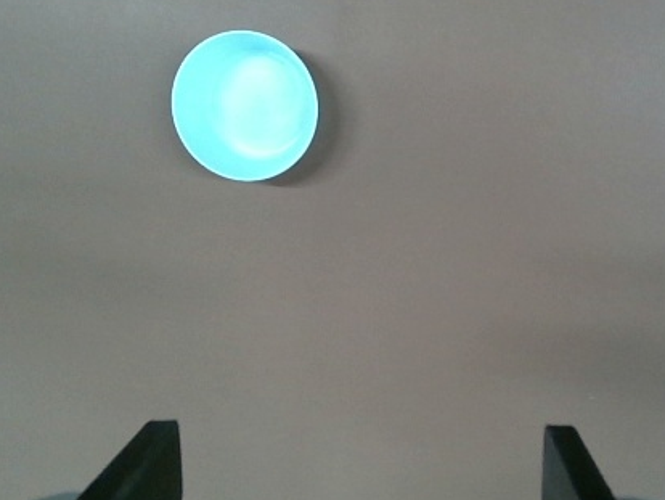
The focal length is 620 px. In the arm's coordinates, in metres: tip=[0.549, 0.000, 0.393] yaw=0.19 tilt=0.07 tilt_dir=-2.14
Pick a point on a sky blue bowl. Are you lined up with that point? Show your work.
Sky blue bowl: pixel (246, 105)
Going straight down, the gripper lands at: (414, 205)
Gap right in the picture ≈ -0.144 m
Gap up in the picture ≈ 0.090 m
Picture right, in the arm's axes = (cos(yaw), sin(yaw)) = (cos(0.19), sin(0.19)) = (0.982, 0.189)
Picture up, in the arm's axes = (-sin(yaw), cos(yaw)) = (-0.189, 0.982)
Move = gap right * picture right + gap up * picture up = -0.144 * (0.982, 0.189) + 0.090 * (-0.189, 0.982) = (-0.158, 0.061) m
Target = tip + move = (0.549, 0.000) + (-0.158, 0.061) = (0.391, 0.061) m
Length of the move = sqrt((-0.158)^2 + 0.061^2) = 0.169 m
Lined up (within 0.02 m)? 0.169 >= 0.02, so no
